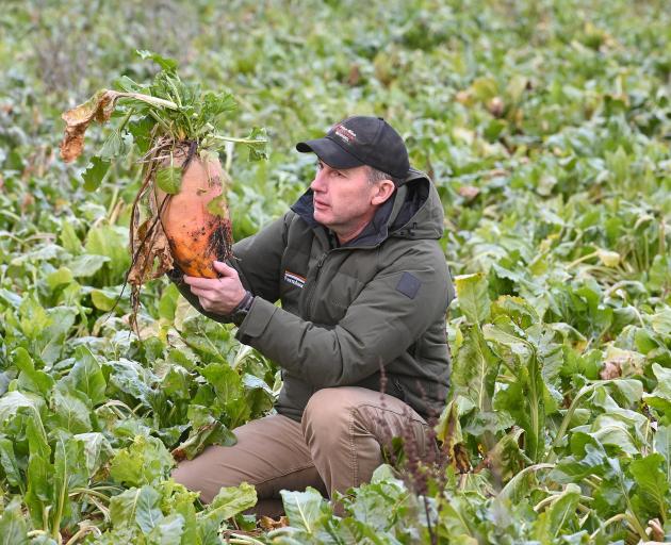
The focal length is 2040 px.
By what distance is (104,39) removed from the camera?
2078cm

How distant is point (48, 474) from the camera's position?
6.81 metres

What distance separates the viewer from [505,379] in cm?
865

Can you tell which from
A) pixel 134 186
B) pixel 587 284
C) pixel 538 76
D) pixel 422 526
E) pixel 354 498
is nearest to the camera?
pixel 422 526

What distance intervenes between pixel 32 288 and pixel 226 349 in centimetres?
166

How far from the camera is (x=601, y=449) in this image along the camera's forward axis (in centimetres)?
705

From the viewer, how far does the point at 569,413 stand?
796 centimetres

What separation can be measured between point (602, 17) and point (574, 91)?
8.80 meters

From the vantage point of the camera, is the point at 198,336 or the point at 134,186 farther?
the point at 134,186

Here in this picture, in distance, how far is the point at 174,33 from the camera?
19.6 metres

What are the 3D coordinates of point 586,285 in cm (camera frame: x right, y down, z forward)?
(128, 7, 1042)

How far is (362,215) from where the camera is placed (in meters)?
7.52

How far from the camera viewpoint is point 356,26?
23.8 meters

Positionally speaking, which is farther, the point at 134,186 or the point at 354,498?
the point at 134,186

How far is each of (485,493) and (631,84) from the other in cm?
1260

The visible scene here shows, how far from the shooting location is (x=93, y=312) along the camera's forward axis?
10561mm

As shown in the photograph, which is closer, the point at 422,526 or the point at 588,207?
the point at 422,526

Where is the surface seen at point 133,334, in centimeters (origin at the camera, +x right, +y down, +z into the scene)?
(-94, 29, 951)

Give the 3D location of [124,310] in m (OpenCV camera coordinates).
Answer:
(-1.07, 0.19, 10.34)

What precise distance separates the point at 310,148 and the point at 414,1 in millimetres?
18777

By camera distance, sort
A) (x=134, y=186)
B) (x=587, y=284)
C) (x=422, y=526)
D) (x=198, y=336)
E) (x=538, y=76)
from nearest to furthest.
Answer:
(x=422, y=526) → (x=198, y=336) → (x=587, y=284) → (x=134, y=186) → (x=538, y=76)

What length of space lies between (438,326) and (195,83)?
1.27 m

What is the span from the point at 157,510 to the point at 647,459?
159 cm
